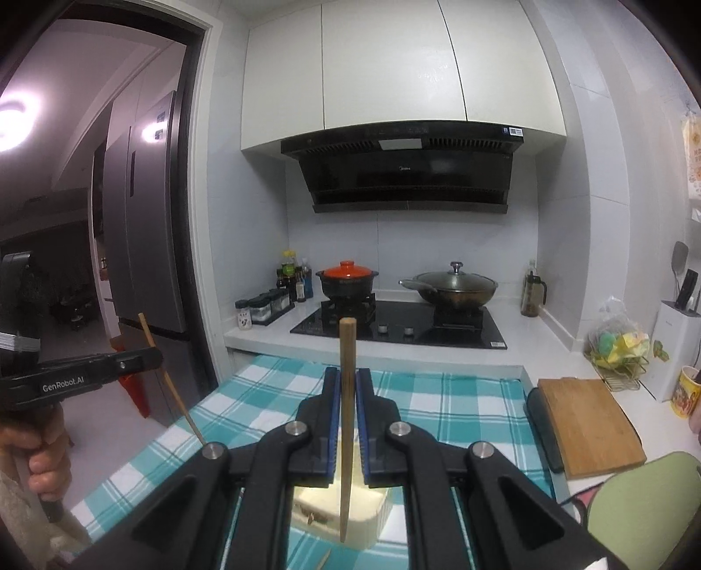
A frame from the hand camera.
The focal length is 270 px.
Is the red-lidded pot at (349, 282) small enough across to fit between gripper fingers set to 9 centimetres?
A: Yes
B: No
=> B
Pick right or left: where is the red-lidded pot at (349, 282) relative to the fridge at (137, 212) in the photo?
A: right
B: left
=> A
